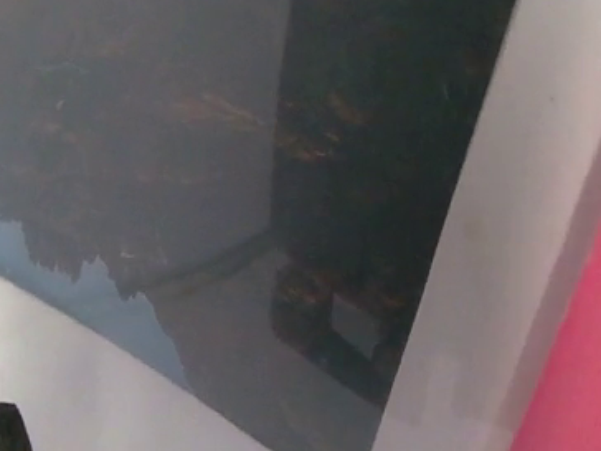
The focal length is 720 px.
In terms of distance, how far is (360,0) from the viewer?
0.109 metres

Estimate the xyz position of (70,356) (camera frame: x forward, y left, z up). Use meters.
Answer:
(0.163, 0.051, -0.029)

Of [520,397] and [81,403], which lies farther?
[81,403]

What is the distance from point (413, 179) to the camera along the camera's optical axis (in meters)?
0.109

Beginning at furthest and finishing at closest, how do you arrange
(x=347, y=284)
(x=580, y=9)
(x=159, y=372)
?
1. (x=159, y=372)
2. (x=347, y=284)
3. (x=580, y=9)

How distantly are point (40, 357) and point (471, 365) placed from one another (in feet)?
0.344

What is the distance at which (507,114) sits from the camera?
0.099 meters

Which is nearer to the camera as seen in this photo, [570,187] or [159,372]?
[570,187]

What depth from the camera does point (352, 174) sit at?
0.377 feet

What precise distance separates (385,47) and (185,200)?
50mm

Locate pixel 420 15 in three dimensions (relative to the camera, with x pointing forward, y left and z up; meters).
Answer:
(0.104, -0.018, 0.031)

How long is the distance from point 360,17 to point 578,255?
0.159 ft

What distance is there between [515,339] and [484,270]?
0.011 m

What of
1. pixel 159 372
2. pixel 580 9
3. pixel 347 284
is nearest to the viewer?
pixel 580 9

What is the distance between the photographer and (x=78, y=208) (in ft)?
0.502

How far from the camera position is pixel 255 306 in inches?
5.16

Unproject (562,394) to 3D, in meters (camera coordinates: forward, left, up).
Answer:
(0.097, -0.036, -0.023)

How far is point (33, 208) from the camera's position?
16.1 centimetres

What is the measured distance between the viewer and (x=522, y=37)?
0.096 metres

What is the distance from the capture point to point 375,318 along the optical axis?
0.117 m

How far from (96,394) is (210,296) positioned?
4.3cm

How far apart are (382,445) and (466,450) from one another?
15mm

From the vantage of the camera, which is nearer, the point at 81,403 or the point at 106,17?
the point at 106,17
